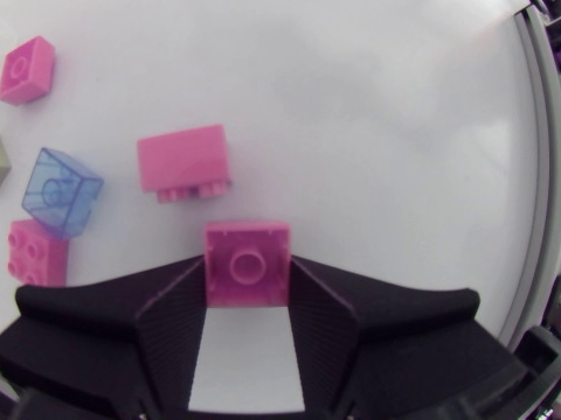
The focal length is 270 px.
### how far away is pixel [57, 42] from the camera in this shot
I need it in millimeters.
The camera sees pixel [57, 42] at a depth of 94 millimeters.

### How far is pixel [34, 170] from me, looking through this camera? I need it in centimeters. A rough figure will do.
The range from the camera to pixel [34, 170] is 8 centimeters.

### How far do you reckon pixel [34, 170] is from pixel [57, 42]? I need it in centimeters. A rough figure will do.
The distance of pixel [34, 170] from pixel [57, 42] is about 9 centimeters.

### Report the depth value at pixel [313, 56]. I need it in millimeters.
From the viewpoint of this photo, pixel [313, 56] is 117 millimeters away.

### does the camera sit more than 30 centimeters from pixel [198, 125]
No

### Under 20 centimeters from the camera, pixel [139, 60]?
Yes

